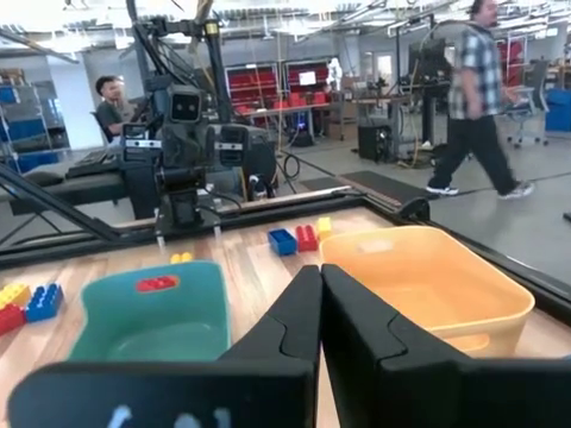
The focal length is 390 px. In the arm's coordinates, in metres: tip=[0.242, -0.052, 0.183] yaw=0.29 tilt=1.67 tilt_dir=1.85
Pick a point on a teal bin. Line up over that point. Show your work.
Teal bin: pixel (155, 308)
Where the gripper would land: below the image
Error right in the image ≈ -0.170 m
Error up in the image ≈ 0.286 m
Image right, in the arm's axes = (cos(yaw), sin(yaw)) = (cos(0.29), sin(0.29)) = (0.958, 0.286)
Image up, in the arm's axes = (-sin(yaw), cos(yaw)) = (-0.286, 0.958)
Move = error right × image right + error up × image up = -0.170 × (0.958, 0.286) + 0.286 × (-0.286, 0.958) = (-0.245, 0.225) m
Goal = tip + move = (0.242, -0.052) + (-0.245, 0.225) = (-0.003, 0.173) m
Length of the move = √((-0.245)² + 0.225²) = 0.333 m
Lined up to begin with (within 0.02 m)? 0.333 ≥ 0.02, so no
